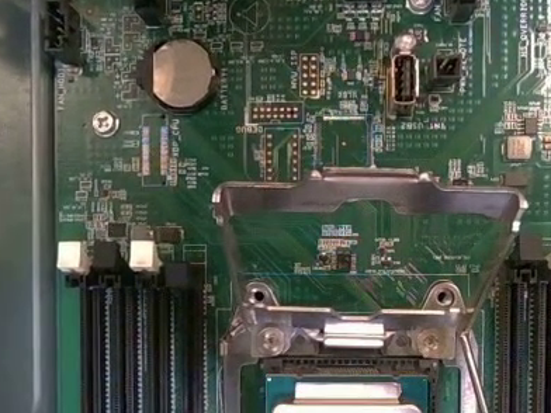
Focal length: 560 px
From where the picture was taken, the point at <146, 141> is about 174 mm away.
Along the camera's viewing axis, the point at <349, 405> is 132 mm out.
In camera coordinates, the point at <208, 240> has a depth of 170 mm.
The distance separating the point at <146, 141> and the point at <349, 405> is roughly 99 mm.
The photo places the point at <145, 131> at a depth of 175 mm.
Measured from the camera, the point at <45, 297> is 169 mm away.
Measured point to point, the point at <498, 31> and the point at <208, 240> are 107 mm apart.
